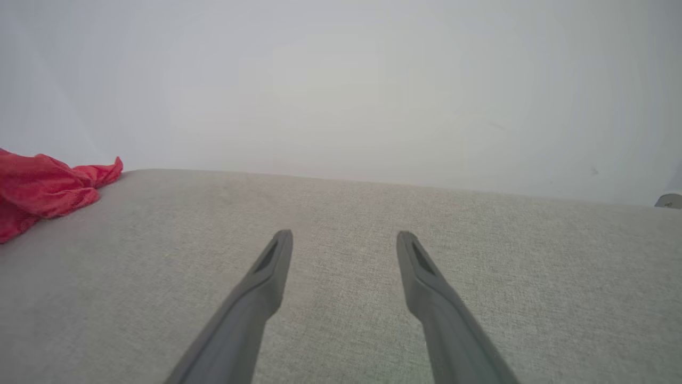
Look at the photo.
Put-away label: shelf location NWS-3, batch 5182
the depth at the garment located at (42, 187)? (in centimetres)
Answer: 34.3 cm.
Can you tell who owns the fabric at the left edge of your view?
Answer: No, I can't tell from the photo who owns it.
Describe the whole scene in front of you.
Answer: My two gripper fingers point out over a wide grey, fabric-like surface with a plain pale wall behind it. A crumpled red cloth lies at the left edge, and a small part of a dark object shows at the far right. The middle of the surface is empty.
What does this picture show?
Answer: It shows a mostly bare grey surface against a pale wall, with a crumpled red cloth at the left and my gripper's two fingers in the foreground.
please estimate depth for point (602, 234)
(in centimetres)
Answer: 21.2 cm.
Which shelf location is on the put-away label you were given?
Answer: Shelf location NWS-3
